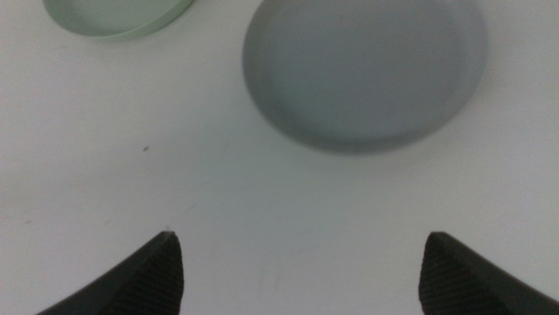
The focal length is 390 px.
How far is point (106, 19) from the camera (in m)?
0.403
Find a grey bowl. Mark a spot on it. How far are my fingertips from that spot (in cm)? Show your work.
Where the fingertips would meet: pixel (298, 266), depth ~ 11.9 cm
Grey bowl: pixel (364, 71), depth ~ 31.4 cm
Ahead = object depth - fingertip depth = 31.4 - 11.9 = 19.5 cm
Right of the fingertips ~ 6.5 cm
Down from the fingertips ~ -10.2 cm
Distance = sqrt(ahead**2 + right**2 + down**2) = sqrt(19.5**2 + 6.5**2 + (-10.2)**2) = 22.9 cm
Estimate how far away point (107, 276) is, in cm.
8.9
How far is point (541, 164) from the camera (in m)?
0.261
